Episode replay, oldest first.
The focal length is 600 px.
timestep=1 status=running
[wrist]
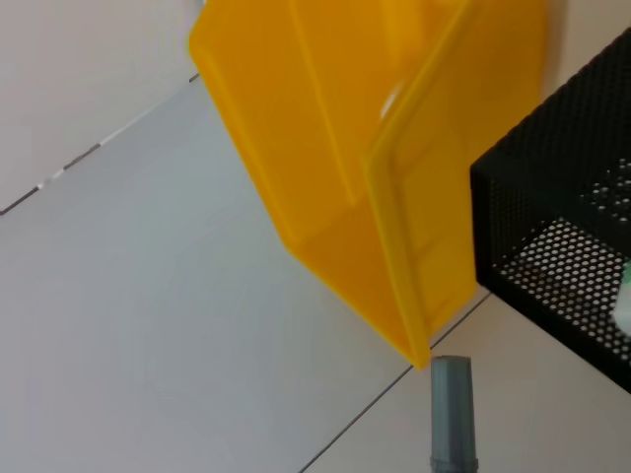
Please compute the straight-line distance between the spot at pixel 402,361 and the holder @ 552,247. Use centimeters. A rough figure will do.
~20 centimetres
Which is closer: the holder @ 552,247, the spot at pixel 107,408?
the holder @ 552,247
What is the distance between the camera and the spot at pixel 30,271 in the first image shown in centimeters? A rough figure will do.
~55 centimetres
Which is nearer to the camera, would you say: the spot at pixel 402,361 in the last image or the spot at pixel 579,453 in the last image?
the spot at pixel 579,453 in the last image
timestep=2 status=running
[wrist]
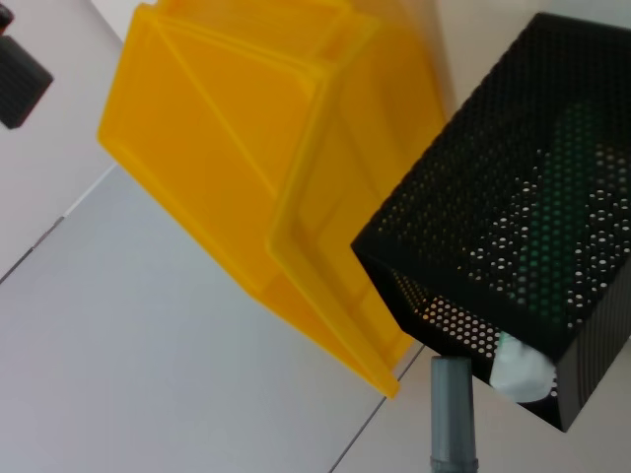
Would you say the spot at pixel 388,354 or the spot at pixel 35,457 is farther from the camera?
the spot at pixel 35,457
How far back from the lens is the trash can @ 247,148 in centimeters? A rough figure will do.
~37 centimetres
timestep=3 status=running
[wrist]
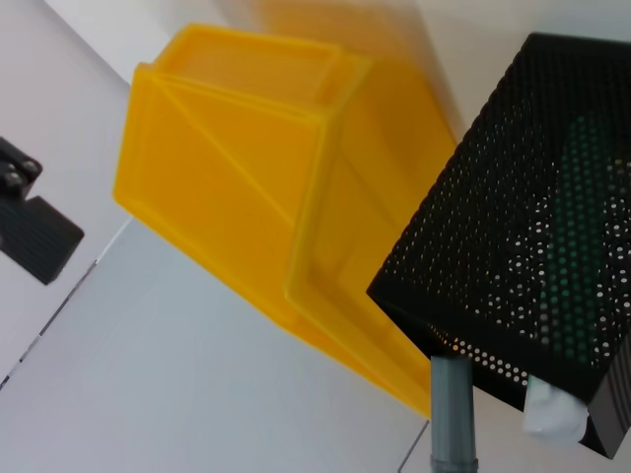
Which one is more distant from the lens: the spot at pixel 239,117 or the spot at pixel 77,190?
the spot at pixel 77,190
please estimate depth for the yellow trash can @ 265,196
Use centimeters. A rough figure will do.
~38 centimetres
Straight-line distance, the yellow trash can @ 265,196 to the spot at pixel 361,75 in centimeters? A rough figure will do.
~16 centimetres
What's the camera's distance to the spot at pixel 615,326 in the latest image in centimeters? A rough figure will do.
~15 centimetres
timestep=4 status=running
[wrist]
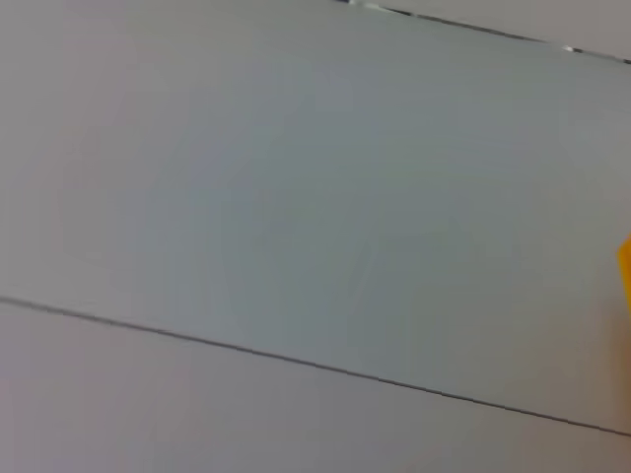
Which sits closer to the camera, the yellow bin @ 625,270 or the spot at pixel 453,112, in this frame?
the yellow bin @ 625,270
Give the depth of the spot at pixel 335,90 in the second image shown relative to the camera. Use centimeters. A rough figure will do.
~23 centimetres
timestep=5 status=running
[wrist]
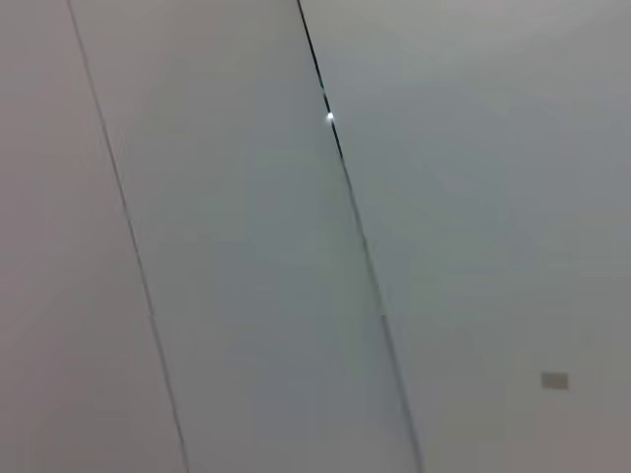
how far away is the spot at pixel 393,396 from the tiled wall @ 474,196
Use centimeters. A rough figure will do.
~28 centimetres
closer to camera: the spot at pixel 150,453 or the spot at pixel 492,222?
the spot at pixel 150,453
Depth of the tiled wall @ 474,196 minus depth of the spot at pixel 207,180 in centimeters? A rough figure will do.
~16 centimetres
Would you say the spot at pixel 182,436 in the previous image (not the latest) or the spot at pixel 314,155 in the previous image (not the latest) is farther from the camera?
the spot at pixel 314,155 in the previous image (not the latest)
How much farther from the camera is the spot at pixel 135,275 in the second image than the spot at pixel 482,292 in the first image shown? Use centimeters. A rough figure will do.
12 centimetres
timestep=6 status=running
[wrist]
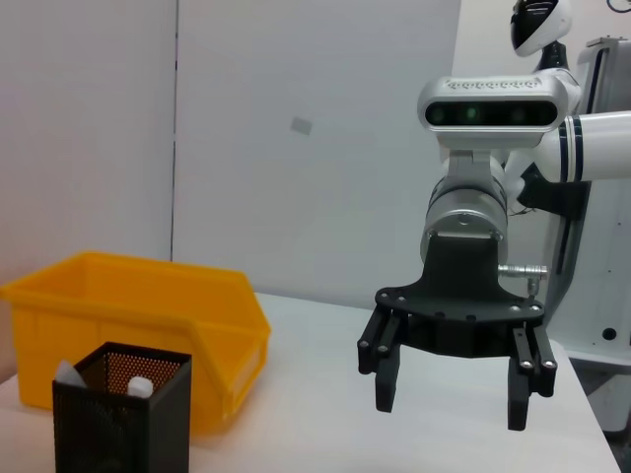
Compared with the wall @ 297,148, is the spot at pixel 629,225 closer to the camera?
nope
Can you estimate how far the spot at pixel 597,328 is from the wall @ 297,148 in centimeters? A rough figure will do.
~151 centimetres
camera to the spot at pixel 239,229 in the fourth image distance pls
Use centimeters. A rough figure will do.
~45 centimetres
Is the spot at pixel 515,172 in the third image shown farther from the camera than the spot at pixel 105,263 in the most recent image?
nope
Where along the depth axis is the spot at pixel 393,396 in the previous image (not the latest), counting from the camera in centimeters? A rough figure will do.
~80 centimetres
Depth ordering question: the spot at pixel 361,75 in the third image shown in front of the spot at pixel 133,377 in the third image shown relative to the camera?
yep
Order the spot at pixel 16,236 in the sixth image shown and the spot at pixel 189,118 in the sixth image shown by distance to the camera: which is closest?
the spot at pixel 16,236 in the sixth image shown
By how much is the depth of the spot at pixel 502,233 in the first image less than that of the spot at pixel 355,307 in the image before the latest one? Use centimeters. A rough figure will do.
54 centimetres
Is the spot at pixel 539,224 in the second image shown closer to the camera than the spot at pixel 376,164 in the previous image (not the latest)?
yep
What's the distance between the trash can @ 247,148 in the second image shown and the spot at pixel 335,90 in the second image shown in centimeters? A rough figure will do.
~16 centimetres
